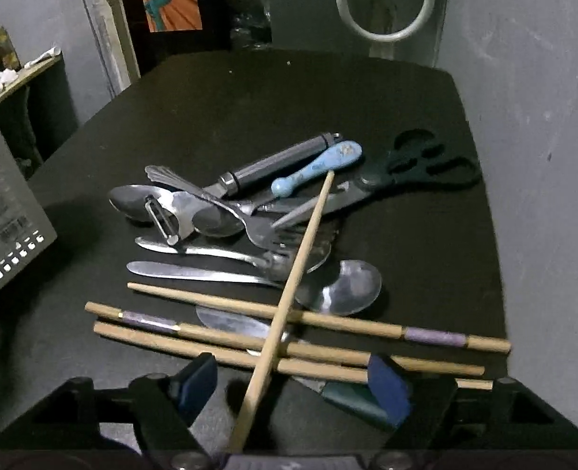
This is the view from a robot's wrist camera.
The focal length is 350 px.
[request] Give an estimate of the distance between the fork near (x=268, y=235) and the spot at pixel (x=305, y=221).
[reply] 2.7 centimetres
[request] In terms of distance to the camera, which is greater: the fork near (x=268, y=235) or the black table near (x=288, y=98)?
[reply] The black table
[request] So how far away from us is the grey tiled wall near (x=572, y=136) in this picture?
[reply] 13.2 centimetres
[request] How far back from the lens is the blue-handled utensil near (x=321, y=167)?
[reply] 28.2 centimetres
